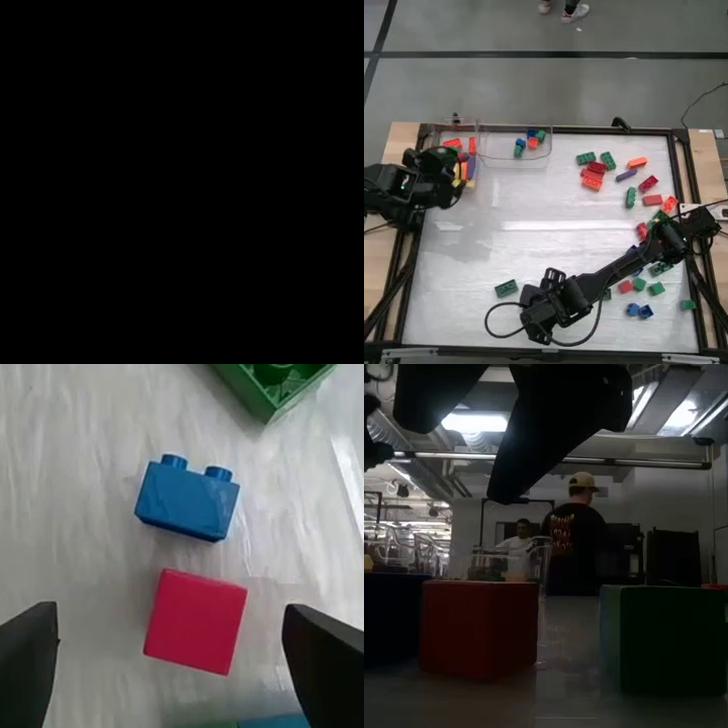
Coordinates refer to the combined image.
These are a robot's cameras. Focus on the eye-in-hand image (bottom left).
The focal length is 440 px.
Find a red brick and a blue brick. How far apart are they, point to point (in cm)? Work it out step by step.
Red brick: at (196, 622), depth ≈ 14.5 cm
Blue brick: at (188, 496), depth ≈ 14.3 cm
Offset in the image plane ≈ 4.1 cm
Depth offset = 14.5 - 14.3 = 0.2 cm
Straight-line distance = sqrt(offset in the image plane^2 + depth offset^2) = sqrt(4.1^2 + 0.2^2) = 4.1 cm
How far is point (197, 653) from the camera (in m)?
0.14
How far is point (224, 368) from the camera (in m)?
0.17
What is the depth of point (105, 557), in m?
0.18
